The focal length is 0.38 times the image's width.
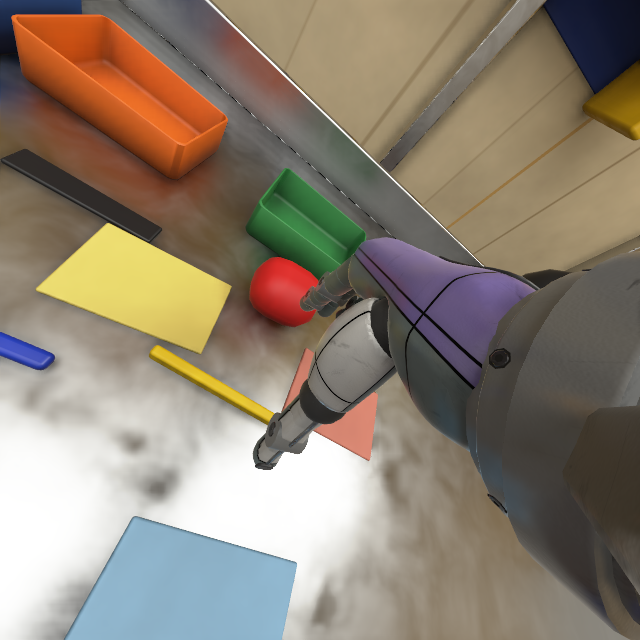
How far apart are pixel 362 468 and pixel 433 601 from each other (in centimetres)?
14.1

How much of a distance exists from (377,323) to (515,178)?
107.1 centimetres

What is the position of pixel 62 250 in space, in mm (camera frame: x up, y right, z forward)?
(57, -212, 219)

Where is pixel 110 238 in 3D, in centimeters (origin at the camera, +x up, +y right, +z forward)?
(7.4, -19.0, 24.2)

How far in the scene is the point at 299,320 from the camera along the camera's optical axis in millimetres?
287

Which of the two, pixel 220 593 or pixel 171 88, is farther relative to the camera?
pixel 171 88

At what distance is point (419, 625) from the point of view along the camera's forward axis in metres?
0.249

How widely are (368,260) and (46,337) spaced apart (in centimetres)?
23.1

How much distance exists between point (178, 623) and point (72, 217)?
0.314 m

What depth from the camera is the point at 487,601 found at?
307 mm

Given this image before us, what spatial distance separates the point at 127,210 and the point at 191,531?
11.23 inches

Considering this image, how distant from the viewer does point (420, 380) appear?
69 millimetres

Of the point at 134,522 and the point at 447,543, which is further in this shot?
the point at 447,543

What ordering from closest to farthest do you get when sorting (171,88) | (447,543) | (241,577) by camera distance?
(241,577), (447,543), (171,88)

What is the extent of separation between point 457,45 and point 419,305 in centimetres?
95.9

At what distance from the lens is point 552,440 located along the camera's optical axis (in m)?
0.037

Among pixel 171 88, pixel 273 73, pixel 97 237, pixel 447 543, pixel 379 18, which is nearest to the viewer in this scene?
pixel 97 237

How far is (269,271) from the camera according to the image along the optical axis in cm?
27.1

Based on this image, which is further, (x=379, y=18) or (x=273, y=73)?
(x=379, y=18)

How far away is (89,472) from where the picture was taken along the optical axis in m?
0.171

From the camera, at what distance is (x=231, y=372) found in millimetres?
255

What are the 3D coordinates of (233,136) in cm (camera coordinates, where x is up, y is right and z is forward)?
(29.8, -14.0, 43.2)

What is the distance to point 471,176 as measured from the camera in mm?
869
